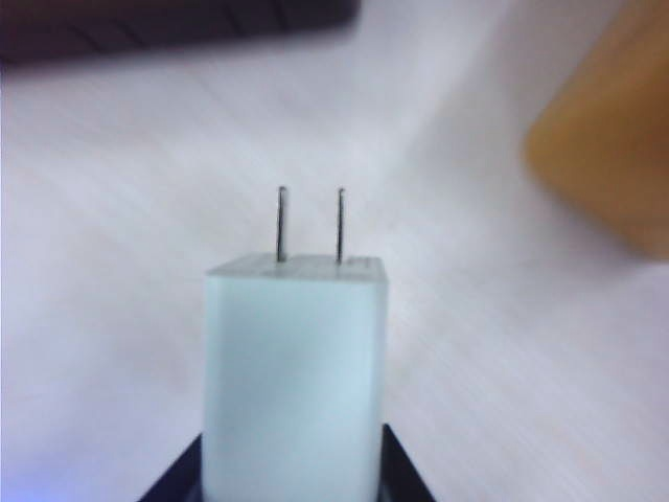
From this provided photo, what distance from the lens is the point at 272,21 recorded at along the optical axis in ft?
0.414

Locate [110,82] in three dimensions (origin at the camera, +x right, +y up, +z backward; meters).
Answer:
(-0.073, 0.053, -0.152)

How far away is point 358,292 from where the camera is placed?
0.260ft

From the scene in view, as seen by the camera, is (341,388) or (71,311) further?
(71,311)

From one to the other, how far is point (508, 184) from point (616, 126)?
2.14 inches

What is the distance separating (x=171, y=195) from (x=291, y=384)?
0.097 meters

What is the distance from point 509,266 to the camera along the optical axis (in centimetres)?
14.8

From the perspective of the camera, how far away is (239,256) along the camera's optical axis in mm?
155

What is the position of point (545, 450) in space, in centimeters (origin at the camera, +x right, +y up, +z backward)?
(6.6, -6.5, -15.4)

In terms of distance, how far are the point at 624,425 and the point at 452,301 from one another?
0.067 metres

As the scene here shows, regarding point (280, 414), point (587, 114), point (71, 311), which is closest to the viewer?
point (280, 414)

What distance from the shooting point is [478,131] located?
144 millimetres

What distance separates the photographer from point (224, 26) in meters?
0.126

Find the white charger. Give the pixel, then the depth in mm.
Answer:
(295, 366), 79 mm

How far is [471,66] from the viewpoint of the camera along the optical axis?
0.465 ft

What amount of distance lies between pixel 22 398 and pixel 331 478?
0.463ft

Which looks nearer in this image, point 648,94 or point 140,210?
point 648,94

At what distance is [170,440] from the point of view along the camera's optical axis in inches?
6.49
